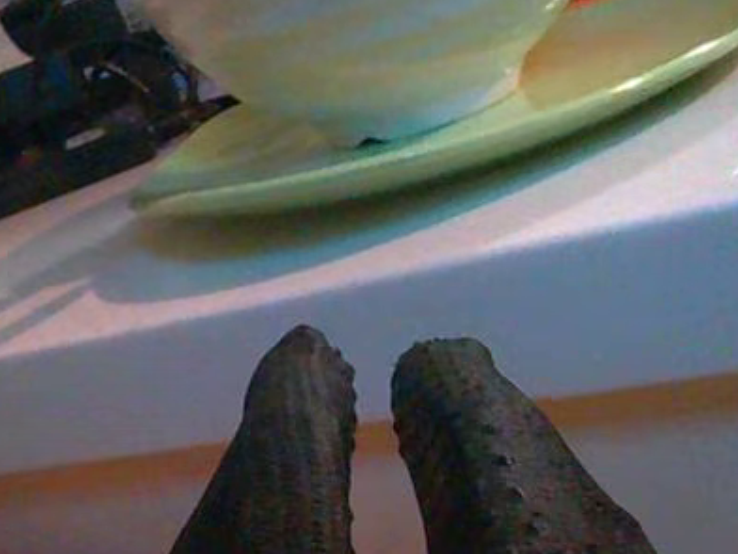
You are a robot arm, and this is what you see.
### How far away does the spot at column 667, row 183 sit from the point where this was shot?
161 mm.

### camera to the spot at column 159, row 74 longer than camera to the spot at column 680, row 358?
Yes.

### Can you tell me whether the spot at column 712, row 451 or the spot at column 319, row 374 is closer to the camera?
The spot at column 319, row 374.

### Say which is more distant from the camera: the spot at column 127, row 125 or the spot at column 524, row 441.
The spot at column 127, row 125.

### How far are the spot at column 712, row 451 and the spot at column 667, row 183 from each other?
65 mm.

